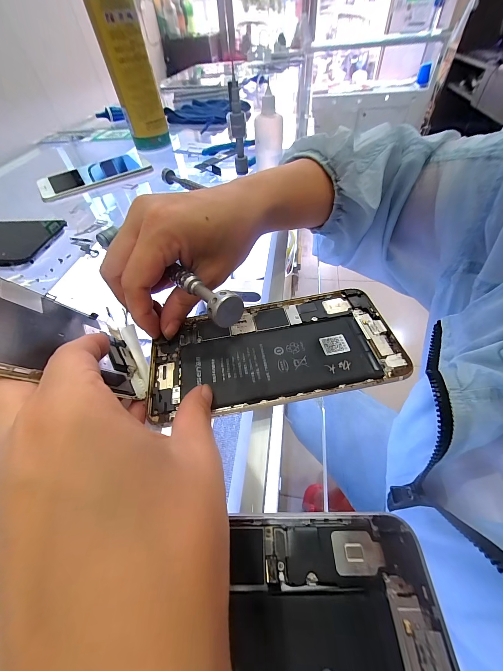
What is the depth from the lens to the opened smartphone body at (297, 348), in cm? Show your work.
Edge pixels: (147, 393), (403, 348)
Real size across the view ≈ 17.1 cm
Size in pixels = √((403 - 147)² + (393 - 348)²) = 260 px
Focal length ≈ 250 px
Depth = focal length × real size / size in pixels = 250 × 17.1 / 260 = 16.4 cm
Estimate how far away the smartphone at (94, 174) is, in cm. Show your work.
Edge pixels: (38, 191), (146, 160)
Real size across the view ≈ 16.2 cm
Size in pixels = √((146 - 38)² + (191 - 160)²) = 112 px
Depth = focal length × real size / size in pixels = 250 × 16.2 / 112 = 36.2 cm
